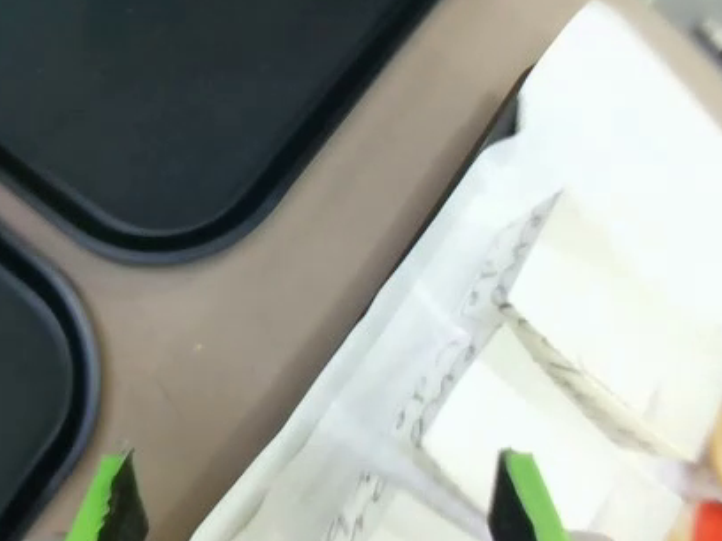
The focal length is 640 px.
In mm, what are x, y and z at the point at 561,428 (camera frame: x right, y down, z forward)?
(77, 59, 232)

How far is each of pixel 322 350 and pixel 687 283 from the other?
171 mm

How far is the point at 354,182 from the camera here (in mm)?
271

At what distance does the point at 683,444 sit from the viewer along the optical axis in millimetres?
238

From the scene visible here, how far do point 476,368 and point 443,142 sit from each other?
110mm

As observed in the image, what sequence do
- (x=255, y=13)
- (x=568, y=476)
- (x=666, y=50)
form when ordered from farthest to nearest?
(x=666, y=50) → (x=255, y=13) → (x=568, y=476)

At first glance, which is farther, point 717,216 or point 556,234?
point 717,216

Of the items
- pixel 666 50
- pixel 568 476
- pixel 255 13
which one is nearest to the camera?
pixel 568 476

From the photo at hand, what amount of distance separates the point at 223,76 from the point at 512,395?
17.4 centimetres

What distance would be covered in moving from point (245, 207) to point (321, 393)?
8.4 cm

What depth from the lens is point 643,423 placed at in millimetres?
233

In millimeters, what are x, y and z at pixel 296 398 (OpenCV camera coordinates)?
(-25, 51, 252)

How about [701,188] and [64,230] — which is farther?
[701,188]

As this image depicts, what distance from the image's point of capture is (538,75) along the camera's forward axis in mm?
266

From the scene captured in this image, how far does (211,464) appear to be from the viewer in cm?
24.1

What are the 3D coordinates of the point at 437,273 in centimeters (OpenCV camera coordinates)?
(2.9, 0.1, 24.3)

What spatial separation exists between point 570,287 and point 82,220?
193 mm

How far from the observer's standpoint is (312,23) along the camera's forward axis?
0.897 ft

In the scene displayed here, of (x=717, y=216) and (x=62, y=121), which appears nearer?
(x=62, y=121)

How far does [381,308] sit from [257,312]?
5.4 centimetres

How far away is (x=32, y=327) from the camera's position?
23.2 centimetres

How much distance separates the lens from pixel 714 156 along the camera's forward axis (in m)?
0.284

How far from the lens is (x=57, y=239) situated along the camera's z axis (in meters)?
0.242
